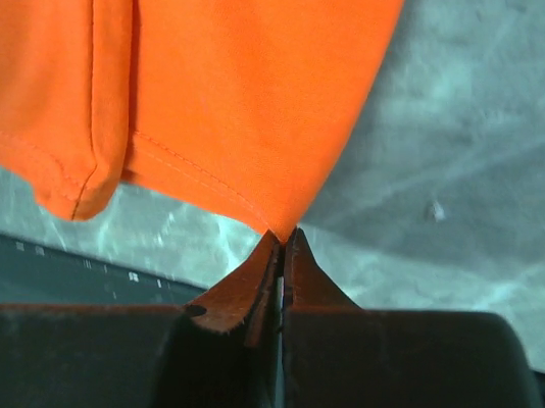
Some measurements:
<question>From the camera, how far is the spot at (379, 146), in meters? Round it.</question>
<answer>0.13 meters</answer>
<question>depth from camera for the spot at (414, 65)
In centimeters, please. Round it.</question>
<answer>12 centimeters</answer>
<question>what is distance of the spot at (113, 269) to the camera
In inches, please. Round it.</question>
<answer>8 inches</answer>
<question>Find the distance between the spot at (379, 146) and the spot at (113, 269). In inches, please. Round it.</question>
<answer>6 inches</answer>
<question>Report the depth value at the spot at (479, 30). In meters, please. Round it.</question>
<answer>0.11 meters</answer>
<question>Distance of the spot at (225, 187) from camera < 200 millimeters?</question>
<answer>yes</answer>
